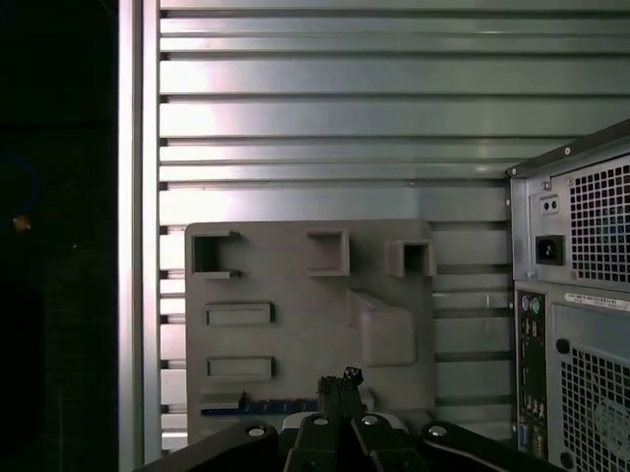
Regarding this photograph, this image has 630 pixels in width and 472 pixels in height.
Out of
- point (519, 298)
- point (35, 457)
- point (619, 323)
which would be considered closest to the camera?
point (619, 323)

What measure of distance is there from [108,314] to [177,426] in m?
0.946

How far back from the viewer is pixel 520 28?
36.2 cm

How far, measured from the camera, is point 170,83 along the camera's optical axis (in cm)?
35.3

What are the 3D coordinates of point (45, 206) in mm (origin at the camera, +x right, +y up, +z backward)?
(-809, 104, -1165)

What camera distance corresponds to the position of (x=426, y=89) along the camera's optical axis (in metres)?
0.358

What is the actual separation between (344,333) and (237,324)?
3.67 inches

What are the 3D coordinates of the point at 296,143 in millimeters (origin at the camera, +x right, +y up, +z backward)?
(-15, 89, -355)

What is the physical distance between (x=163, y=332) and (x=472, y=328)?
277 millimetres

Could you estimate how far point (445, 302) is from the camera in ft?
1.158

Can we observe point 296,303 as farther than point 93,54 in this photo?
No

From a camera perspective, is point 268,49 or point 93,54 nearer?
point 268,49

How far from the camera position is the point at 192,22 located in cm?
35.7

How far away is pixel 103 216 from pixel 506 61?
1.143 meters

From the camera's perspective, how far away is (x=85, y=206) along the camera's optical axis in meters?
1.164

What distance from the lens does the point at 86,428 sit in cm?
113.8

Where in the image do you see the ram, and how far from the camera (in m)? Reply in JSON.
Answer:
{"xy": [257, 405], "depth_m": 0.326}

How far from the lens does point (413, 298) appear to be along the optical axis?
1.136 feet
